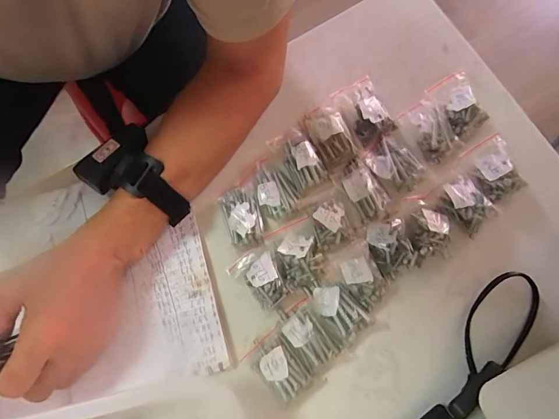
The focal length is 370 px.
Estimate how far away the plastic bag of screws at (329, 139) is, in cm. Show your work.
Edges: (314, 108), (345, 163)
Real size ≈ 6.3 cm
Apparent size = sqrt((345 - 314)^2 + (163 - 108)^2) = 63 px
Distance = focal length * real size / apparent size = 370 * 6.3 / 63 = 37.0 cm
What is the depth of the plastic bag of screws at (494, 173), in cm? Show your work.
Edges: (480, 144), (510, 194)
Real size ≈ 5.6 cm
Apparent size = sqrt((510 - 480)^2 + (194 - 144)^2) = 58 px
Distance = focal length * real size / apparent size = 370 * 5.6 / 58 = 35.7 cm
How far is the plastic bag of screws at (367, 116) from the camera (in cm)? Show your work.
Edges: (340, 89), (372, 144)
Real size ≈ 6.5 cm
Apparent size = sqrt((372 - 340)^2 + (144 - 89)^2) = 64 px
Distance = focal length * real size / apparent size = 370 * 6.5 / 64 = 37.6 cm
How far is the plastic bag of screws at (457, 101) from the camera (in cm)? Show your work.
Edges: (441, 79), (477, 128)
Real size ≈ 6.0 cm
Apparent size = sqrt((477 - 441)^2 + (128 - 79)^2) = 61 px
Distance = focal length * real size / apparent size = 370 * 6.0 / 61 = 36.4 cm
